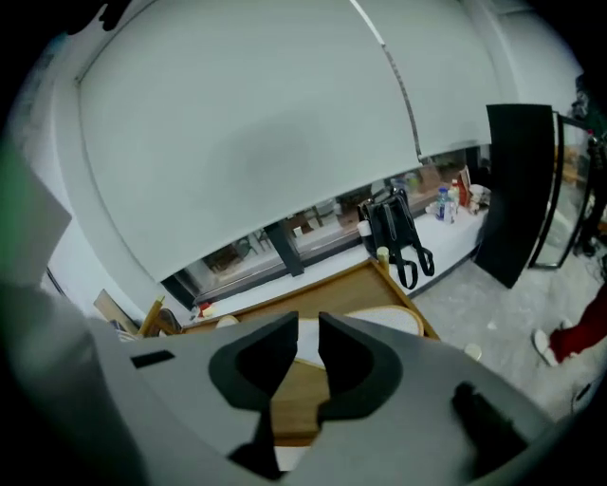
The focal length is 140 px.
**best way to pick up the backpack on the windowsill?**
Grip it by a strap or the top handle and lift slowly so it doesn't knock anything over.

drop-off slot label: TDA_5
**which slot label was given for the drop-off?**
TDA_5

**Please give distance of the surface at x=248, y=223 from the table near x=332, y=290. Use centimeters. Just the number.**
47.6

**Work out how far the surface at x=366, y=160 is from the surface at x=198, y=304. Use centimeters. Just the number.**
141.6

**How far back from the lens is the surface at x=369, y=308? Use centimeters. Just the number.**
24.6

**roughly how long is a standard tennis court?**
About 23.8 m

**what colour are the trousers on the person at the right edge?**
The trousers are red.

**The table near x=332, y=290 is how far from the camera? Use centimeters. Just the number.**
31.4

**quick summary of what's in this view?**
A fisheye view of a room with a gripper over a wooden surface, a big pale blind above a windowsill with a bag and bottles on it, and part of a person at the right.

